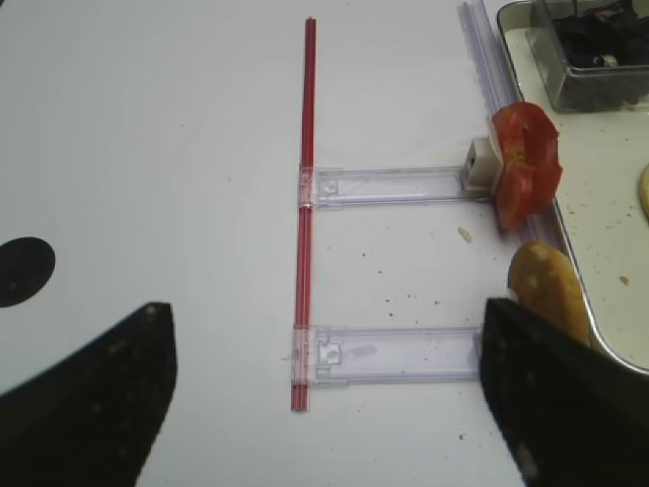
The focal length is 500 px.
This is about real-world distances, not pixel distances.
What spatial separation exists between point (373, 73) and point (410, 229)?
180 millimetres

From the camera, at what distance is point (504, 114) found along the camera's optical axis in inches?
14.46

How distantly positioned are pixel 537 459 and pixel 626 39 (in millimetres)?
441

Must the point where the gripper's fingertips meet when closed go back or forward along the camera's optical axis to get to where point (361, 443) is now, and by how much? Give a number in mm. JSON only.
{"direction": "forward", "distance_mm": 182}

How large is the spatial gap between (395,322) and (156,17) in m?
0.431

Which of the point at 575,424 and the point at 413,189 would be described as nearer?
the point at 575,424

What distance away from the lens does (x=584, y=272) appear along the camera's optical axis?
1.160 feet

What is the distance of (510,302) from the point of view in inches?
4.49

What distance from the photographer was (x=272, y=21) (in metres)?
0.536

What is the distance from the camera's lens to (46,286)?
0.376 m

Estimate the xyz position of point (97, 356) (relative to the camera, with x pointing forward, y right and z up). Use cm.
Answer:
(8.9, -4.1, -2.4)

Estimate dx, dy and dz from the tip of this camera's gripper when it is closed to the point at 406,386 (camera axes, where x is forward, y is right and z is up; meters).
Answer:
(0.199, 0.051, -0.078)

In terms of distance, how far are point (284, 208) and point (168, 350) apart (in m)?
0.289

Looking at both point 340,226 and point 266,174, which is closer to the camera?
point 340,226

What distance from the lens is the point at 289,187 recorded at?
1.356 feet

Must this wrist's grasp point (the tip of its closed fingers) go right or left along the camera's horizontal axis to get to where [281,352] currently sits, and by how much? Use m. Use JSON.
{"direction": "left", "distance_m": 0.031}

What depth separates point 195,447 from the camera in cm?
30.8

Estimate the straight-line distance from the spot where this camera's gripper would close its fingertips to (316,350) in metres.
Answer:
0.223

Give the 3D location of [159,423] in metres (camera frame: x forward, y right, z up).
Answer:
(0.112, -0.037, -0.045)

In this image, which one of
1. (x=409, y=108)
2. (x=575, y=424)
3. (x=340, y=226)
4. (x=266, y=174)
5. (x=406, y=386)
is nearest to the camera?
(x=575, y=424)

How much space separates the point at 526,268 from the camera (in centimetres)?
28.4

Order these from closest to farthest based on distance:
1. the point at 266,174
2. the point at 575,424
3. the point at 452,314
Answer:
the point at 575,424 → the point at 452,314 → the point at 266,174

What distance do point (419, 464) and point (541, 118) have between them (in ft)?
0.804

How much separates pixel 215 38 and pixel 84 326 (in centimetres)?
32.2

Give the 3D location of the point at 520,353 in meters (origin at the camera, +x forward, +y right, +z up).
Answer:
(0.099, 0.039, -0.026)

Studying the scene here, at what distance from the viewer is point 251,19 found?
54.0cm
